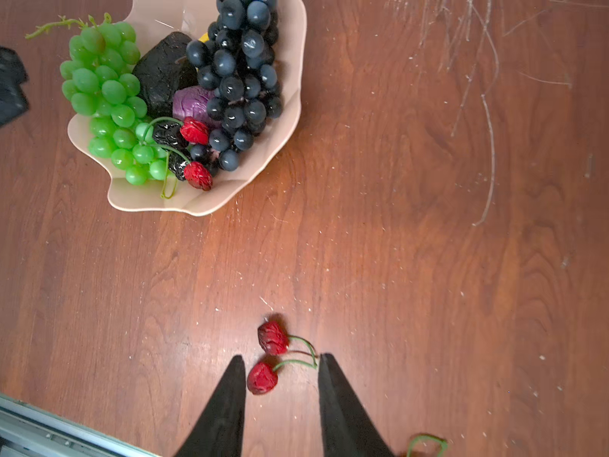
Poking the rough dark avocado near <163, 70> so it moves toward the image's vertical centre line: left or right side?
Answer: left
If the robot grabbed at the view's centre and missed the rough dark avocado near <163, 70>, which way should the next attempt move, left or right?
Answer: left
